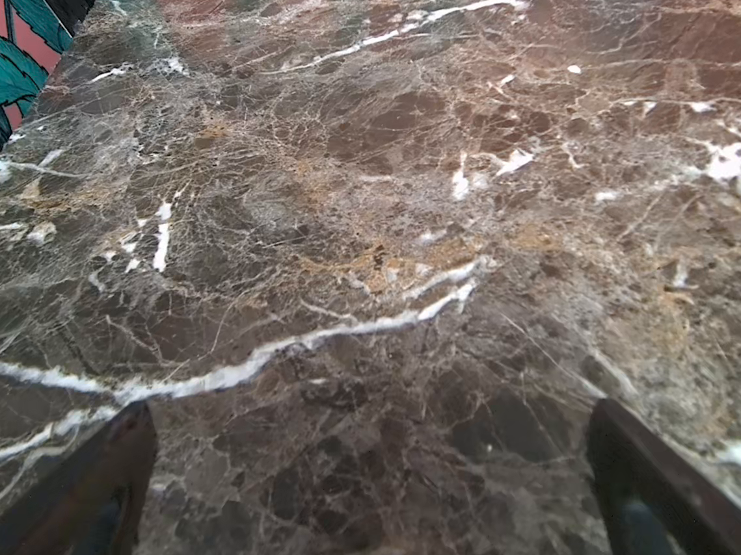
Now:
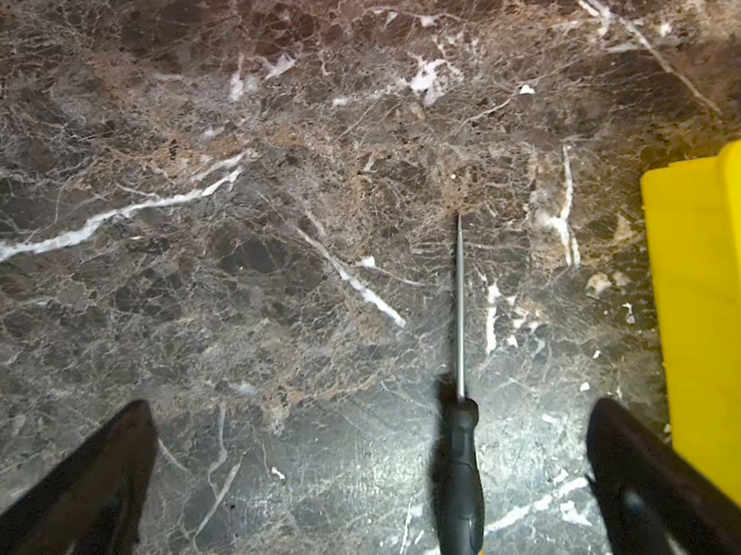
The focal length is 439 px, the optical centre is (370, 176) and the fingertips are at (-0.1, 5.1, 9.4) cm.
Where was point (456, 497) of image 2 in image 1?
out of view
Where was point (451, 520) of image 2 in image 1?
out of view
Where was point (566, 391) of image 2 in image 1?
out of view
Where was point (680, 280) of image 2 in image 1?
out of view
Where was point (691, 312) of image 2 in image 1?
out of view
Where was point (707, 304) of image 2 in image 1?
out of view
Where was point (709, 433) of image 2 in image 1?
out of view
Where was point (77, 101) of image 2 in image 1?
[269, 205]
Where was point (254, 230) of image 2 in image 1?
[506, 378]
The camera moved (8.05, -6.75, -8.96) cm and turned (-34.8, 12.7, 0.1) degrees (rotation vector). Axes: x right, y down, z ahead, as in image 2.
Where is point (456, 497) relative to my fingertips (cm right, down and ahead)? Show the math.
In image 1: out of view, so can't triangulate
Depth ≈ 23.7 cm
Right of the camera ≈ 4.7 cm
Down from the camera ≈ 16.3 cm
From the fingertips = (right, down, depth) - fingertips = (4.7, 16.3, 23.7) - (-0.1, 5.1, 9.4) = (4.8, 11.2, 14.3) cm
Would closing now pinch that exact spot? no
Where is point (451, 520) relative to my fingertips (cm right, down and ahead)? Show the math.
In image 1: out of view, so can't triangulate
Depth ≈ 23.5 cm
Right of the camera ≈ 4.4 cm
Down from the camera ≈ 17.3 cm
From the fingertips = (right, down, depth) - fingertips = (4.4, 17.3, 23.5) - (-0.1, 5.1, 9.4) = (4.5, 12.2, 14.1) cm
Would closing now pinch that exact spot? no
